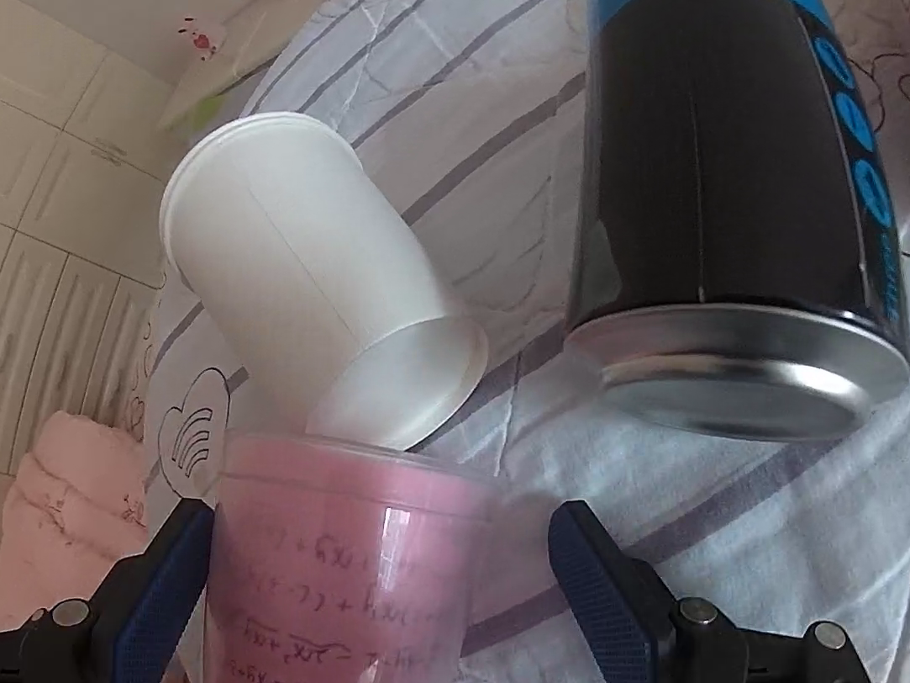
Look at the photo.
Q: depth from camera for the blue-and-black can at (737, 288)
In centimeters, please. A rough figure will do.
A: About 5 centimeters.
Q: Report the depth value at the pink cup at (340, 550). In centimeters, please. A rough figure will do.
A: About 9 centimeters.
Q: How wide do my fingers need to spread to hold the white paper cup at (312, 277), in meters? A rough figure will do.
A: About 0.05 meters.
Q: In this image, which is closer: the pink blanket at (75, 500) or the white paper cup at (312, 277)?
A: The white paper cup.
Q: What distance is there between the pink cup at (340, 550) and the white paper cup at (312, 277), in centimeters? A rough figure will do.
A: About 6 centimeters.
